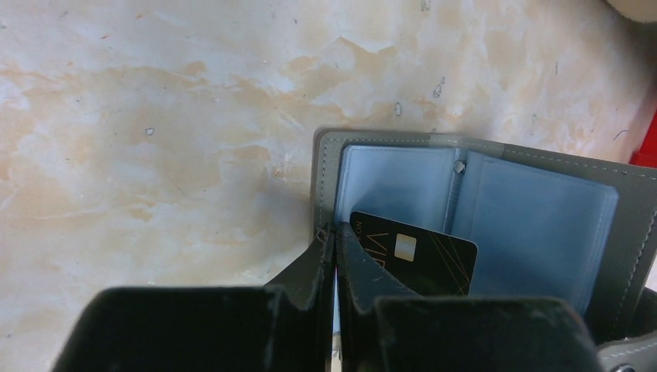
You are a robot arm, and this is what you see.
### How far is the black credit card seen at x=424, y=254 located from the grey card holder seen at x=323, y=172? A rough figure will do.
Just about 53 mm.

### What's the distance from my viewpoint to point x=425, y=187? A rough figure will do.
About 163 mm.

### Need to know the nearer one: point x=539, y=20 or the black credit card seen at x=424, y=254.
The black credit card seen at x=424, y=254 sits closer.

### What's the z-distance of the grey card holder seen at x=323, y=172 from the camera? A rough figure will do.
139 mm, roughly.

